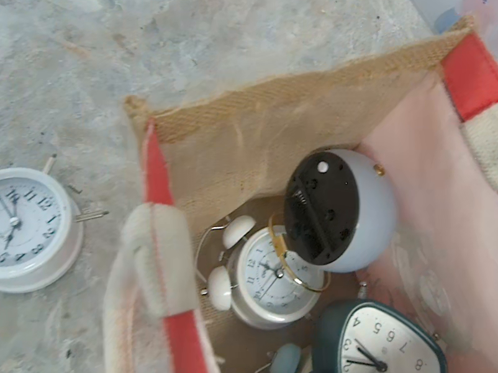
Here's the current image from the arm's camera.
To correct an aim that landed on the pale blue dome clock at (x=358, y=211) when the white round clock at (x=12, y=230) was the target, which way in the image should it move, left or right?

left

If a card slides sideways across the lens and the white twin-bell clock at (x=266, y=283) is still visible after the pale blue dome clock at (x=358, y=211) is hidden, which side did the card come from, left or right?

right

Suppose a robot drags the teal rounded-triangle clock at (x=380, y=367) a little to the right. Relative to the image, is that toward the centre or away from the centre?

away from the centre

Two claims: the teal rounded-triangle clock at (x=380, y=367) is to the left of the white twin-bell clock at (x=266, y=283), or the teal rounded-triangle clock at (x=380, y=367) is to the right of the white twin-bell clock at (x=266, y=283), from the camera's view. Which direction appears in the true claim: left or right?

right

